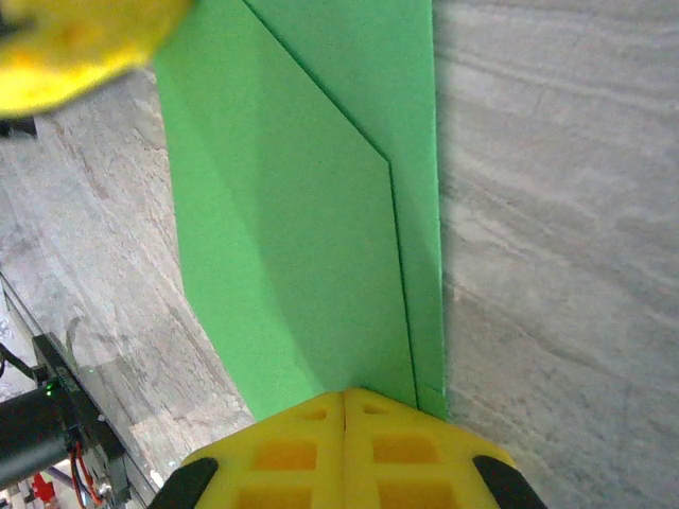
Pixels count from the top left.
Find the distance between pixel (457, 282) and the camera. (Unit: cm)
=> about 6.9 centimeters
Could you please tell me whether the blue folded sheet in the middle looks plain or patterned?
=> It's plain, but green, not blue.
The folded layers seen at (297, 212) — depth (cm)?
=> about 9.1 centimeters
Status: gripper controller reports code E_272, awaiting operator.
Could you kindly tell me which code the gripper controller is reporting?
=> The gripper controller is reporting code E_272.
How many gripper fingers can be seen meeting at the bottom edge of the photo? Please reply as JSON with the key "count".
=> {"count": 2}
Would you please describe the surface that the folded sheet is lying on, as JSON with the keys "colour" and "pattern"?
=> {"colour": "grey", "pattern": "streaked, like stone or marble"}
